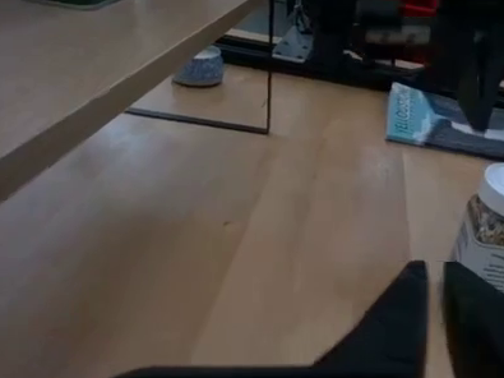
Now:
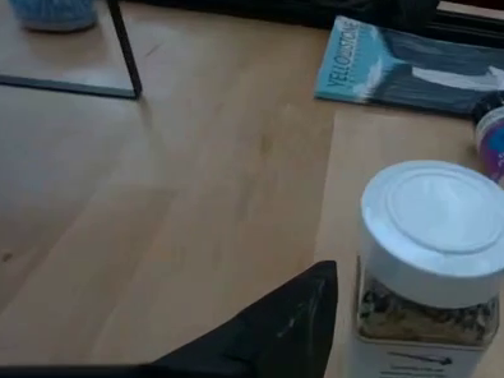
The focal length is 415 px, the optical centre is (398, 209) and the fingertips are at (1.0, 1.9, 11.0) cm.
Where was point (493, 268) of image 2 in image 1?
out of view
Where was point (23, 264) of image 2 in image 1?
[237, 229]
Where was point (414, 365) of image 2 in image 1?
[501, 264]
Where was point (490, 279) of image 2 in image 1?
out of view
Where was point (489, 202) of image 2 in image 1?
out of view
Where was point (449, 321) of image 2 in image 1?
out of view
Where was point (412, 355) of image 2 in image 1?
[502, 256]
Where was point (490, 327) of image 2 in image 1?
out of view
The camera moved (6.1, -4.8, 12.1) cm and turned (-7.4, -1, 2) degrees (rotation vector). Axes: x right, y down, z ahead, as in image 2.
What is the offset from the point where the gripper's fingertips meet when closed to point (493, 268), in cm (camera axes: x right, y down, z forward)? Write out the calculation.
Same point in image 1: out of view, so can't triangulate
Depth by eye ≈ 9.8 cm
Right of the camera = (x - centre x) * depth / focal length = (493 - 398) * 9.8 / 415 = 2.2 cm
Down from the camera = (y - centre y) * depth / focal length = (268 - 209) * 9.8 / 415 = 1.4 cm
Offset = (right, down, depth) - fingertips = (2.2, 1.4, 9.8) - (1.0, 1.9, 11.0) = (1.2, -0.5, -1.2) cm
Would the fingertips close on that exact spot? yes
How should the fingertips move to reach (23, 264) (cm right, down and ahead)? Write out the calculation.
Same point in image 1: (237, 229)
Lens distortion: small
Without the rotation = (237, 229) rotated by (7.4, 1, -2) degrees = (245, 181)
Shift in x = 245 - 23 = 222 px
Pixels from centre = 245 - 398 = -153 px
Depth = (focal length * move right - pixels from centre * move ahead) / shift = (415 * 6.1 - (-153) * 12.1) / 222 = (2531.5 - (-1851.3)) / 222 = 4382.8 / 222 = 19.7 cm
Right of the camera ≈ -18.1 cm
Down from the camera ≈ 2.7 cm
Offset = (right, down, depth) - fingertips = (-18.1, 2.7, 19.7) - (1.0, 1.9, 11.0) = (-19.1, 0.8, 8.7) cm
Would the fingertips close on that exact spot? no
